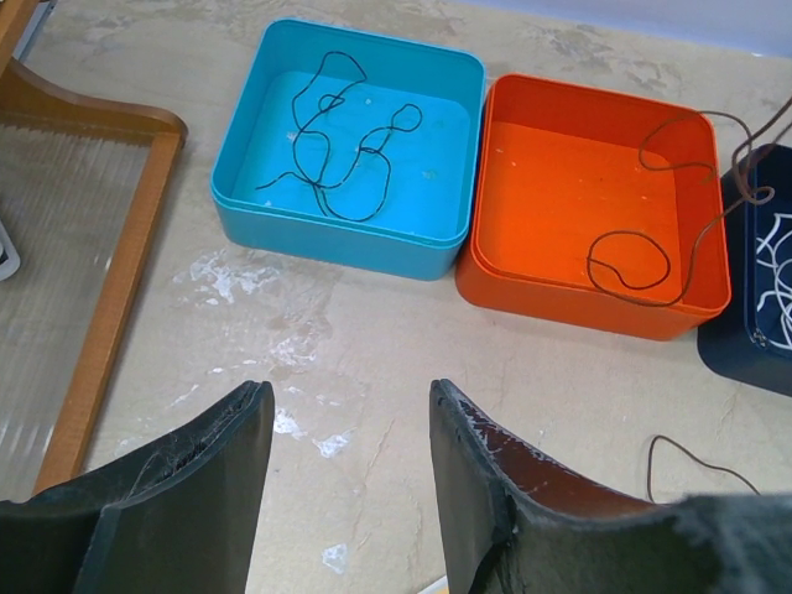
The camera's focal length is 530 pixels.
**Horizontally speaking, is the blue bin located at (404, 244) right of the tool tip? (yes/no)**
yes

**Which way should the end effector shift to line up with the orange bin located at (568, 188), left or right?**
Easy: right.

**how much further does the gripper need to advance to be level with the blue bin located at (404, 244)**
0.197 m ahead.

**How much more forward travel do the fingers need to be level with the orange bin located at (568, 188)?**
Still 0.298 m.

